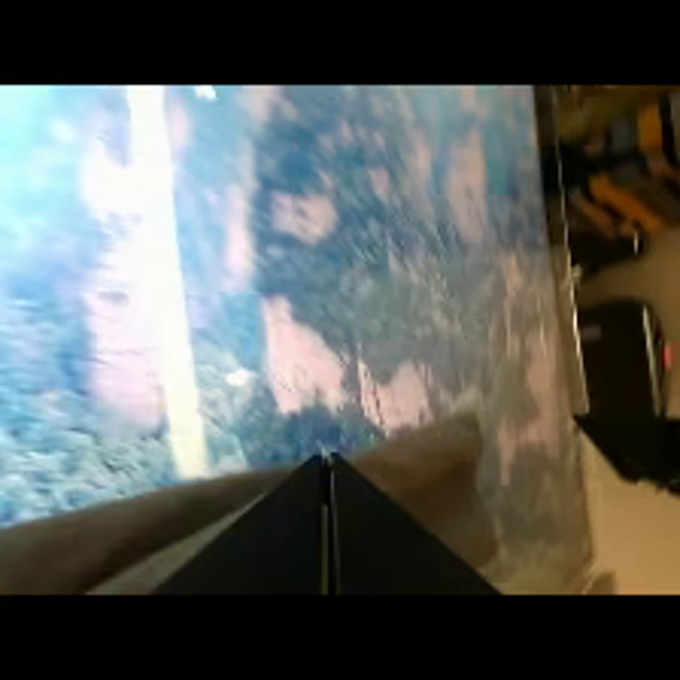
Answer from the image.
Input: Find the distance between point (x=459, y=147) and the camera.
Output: 72.3 centimetres
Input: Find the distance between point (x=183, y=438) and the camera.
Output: 38.8 centimetres
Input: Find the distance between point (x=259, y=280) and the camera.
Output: 45.2 centimetres
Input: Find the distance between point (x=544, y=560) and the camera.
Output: 77.6 centimetres
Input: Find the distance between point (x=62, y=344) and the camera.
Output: 33.5 centimetres
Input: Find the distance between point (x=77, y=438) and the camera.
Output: 33.5 centimetres
